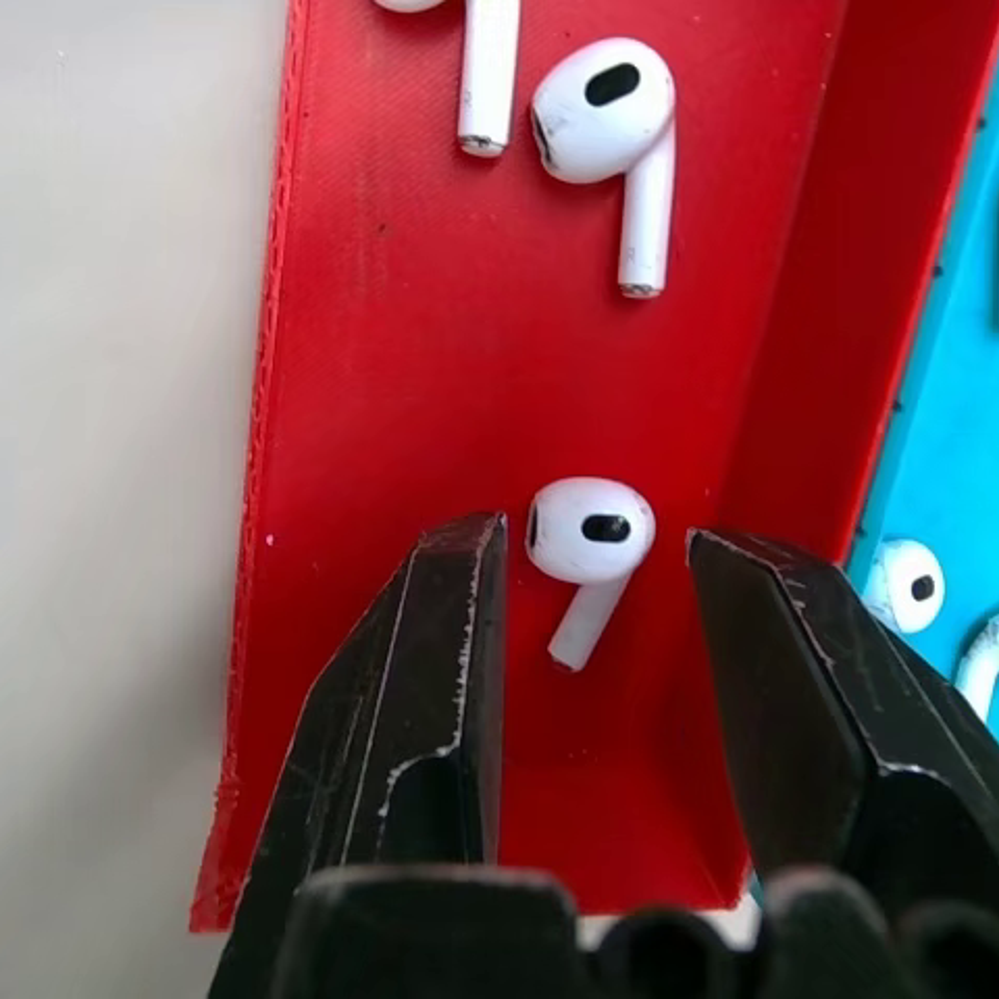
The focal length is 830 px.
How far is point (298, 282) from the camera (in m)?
0.102
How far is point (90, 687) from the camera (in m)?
0.112
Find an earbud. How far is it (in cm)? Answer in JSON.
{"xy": [604, 109], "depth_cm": 9.5}
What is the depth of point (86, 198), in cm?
9.5
